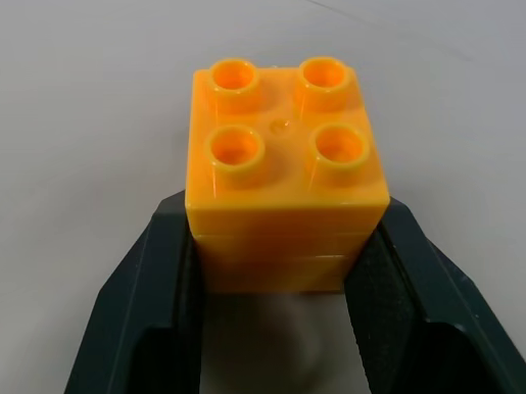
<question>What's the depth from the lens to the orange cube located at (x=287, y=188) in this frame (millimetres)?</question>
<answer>66 mm</answer>
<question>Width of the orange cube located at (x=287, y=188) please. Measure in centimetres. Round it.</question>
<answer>3 cm</answer>
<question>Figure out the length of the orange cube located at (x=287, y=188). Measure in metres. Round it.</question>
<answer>0.05 m</answer>
